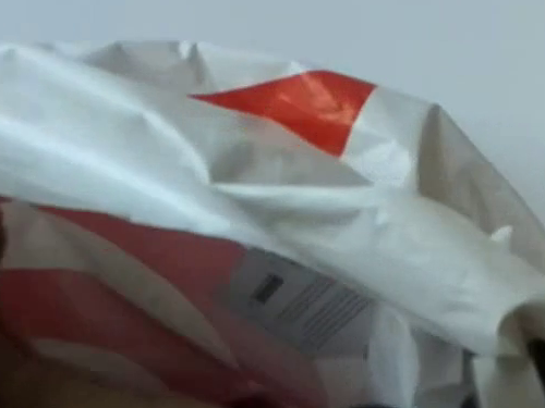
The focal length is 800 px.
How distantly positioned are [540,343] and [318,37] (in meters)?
0.147

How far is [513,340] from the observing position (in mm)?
133

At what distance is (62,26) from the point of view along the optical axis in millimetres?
249

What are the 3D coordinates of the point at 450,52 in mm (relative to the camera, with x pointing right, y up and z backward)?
(60, 51, -268)

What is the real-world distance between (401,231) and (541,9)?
168mm

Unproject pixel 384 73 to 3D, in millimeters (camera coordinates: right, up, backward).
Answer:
(37, 43, -266)

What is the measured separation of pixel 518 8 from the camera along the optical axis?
0.883 feet

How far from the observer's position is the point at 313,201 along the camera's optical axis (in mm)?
137

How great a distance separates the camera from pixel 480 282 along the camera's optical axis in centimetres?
13.2

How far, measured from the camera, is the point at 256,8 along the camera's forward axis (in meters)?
0.257

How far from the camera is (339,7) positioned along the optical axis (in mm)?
261

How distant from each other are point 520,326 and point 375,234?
0.100 feet

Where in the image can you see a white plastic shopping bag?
(107,121)

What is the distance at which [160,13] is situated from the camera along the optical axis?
253mm
